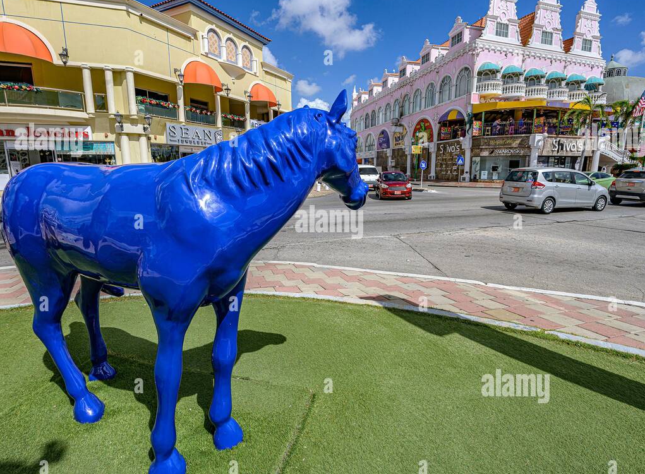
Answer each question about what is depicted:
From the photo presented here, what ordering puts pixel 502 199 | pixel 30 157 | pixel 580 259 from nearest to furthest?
1. pixel 580 259
2. pixel 502 199
3. pixel 30 157

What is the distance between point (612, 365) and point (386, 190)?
15.6 meters

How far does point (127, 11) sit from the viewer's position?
18.2 metres

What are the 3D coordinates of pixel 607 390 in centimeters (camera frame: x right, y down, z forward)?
(216, 116, 265)

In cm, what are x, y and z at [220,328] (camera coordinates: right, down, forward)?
(-63, 56, 220)

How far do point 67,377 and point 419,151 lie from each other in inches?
1389

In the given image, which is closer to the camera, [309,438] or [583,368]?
[309,438]

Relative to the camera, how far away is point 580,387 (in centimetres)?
270

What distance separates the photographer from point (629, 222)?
36.3 ft

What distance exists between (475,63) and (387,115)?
64.8 feet

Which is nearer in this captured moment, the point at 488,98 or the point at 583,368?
the point at 583,368

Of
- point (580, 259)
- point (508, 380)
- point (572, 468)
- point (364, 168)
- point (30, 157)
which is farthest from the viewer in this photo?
point (364, 168)

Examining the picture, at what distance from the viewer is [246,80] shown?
25595 mm

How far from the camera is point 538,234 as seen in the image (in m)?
9.20

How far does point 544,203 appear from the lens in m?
12.7

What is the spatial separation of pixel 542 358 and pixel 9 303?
5.89 meters

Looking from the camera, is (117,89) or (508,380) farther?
(117,89)

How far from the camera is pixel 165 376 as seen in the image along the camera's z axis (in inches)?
72.4

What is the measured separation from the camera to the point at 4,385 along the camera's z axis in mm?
2749

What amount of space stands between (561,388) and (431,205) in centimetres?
1386

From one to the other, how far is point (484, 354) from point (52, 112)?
20894 millimetres

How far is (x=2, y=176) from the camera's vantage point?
17.6 m

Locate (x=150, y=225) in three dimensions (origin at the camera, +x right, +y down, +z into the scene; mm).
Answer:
(-824, -56, 1749)
